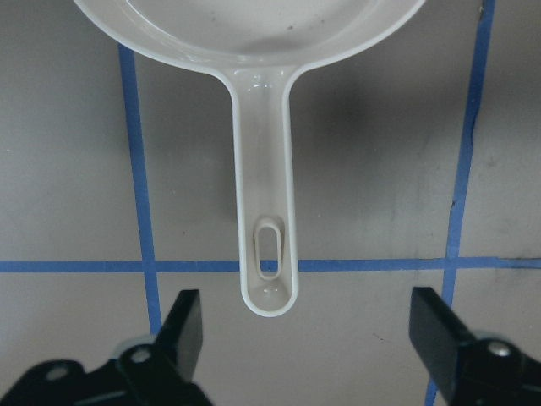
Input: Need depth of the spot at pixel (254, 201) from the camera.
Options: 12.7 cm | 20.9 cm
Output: 20.9 cm
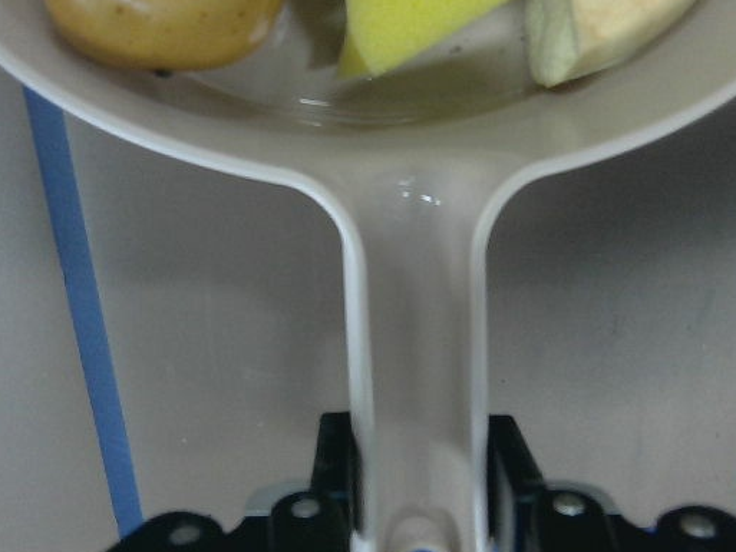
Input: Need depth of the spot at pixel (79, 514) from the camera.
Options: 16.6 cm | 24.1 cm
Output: 24.1 cm
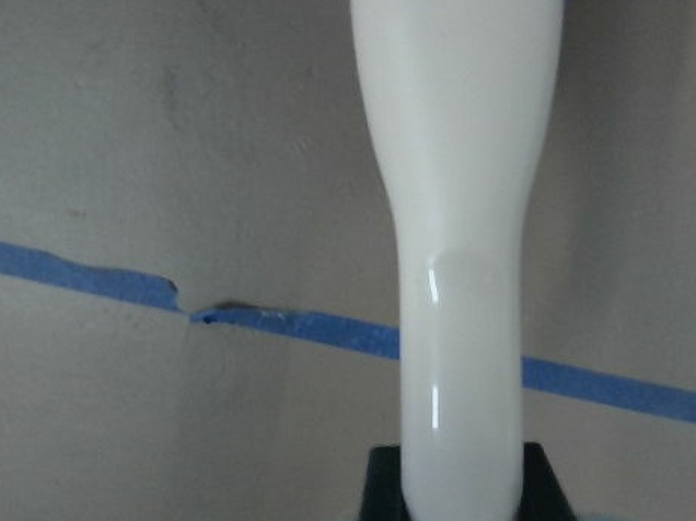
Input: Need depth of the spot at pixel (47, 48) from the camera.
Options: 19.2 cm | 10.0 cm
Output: 19.2 cm
